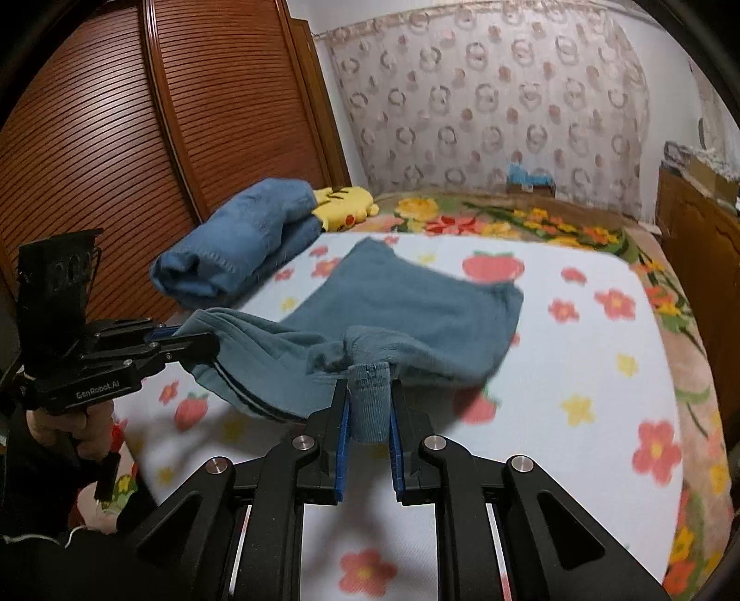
* **sensor-to-spot at (249, 347) distance:** 19 cm
* **the spot at (176, 191) camera range:** 72 cm
* **camera range to the spot at (291, 250):** 46 cm
* **less depth (the spot at (281, 478) vs the spot at (253, 444)):** the spot at (281, 478)
* **depth at the spot at (457, 210):** 116 cm
